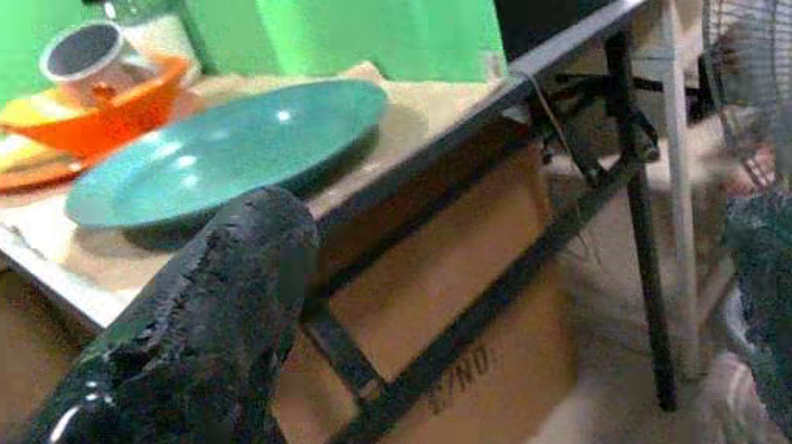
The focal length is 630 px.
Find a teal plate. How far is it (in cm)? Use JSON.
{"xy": [280, 135], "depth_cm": 51.6}
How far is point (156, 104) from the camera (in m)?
0.585
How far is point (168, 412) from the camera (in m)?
0.060
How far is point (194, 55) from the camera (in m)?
0.842
